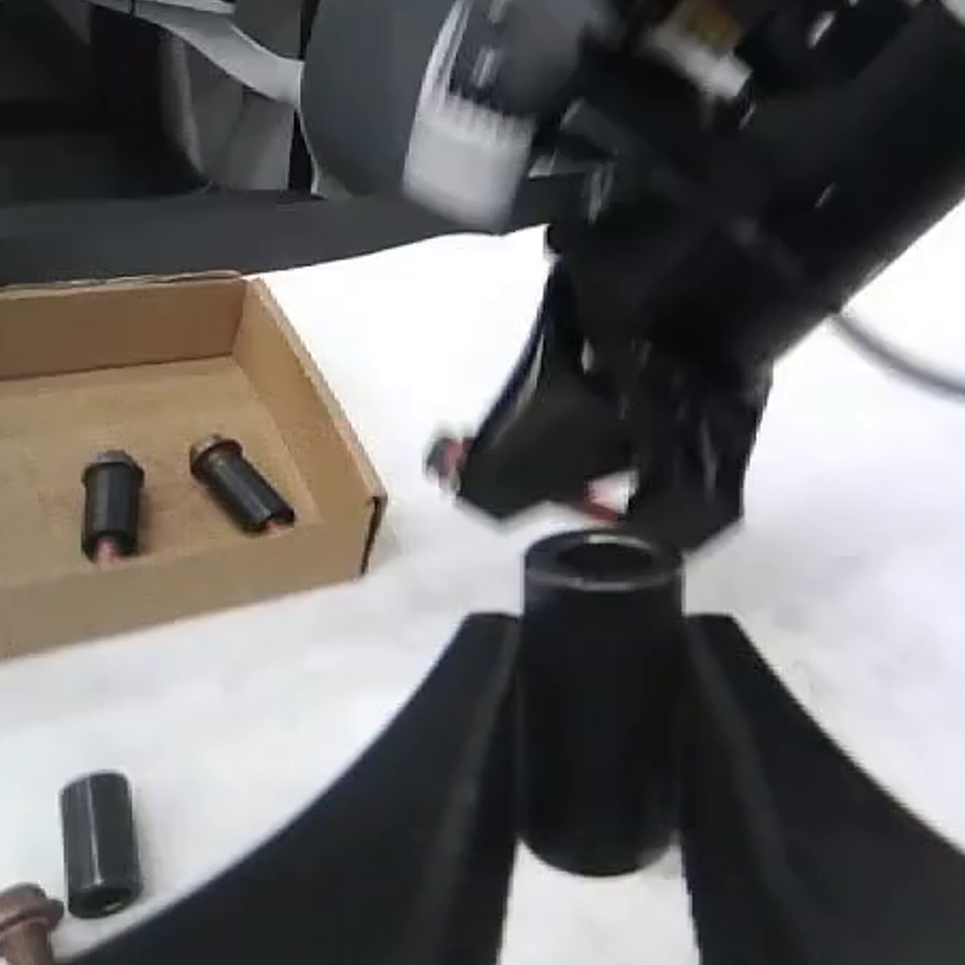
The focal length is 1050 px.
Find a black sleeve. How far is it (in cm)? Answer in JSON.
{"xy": [601, 699], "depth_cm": 10.2}
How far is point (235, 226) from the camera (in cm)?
57.1
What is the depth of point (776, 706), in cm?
9.3
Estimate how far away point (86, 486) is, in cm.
37.6
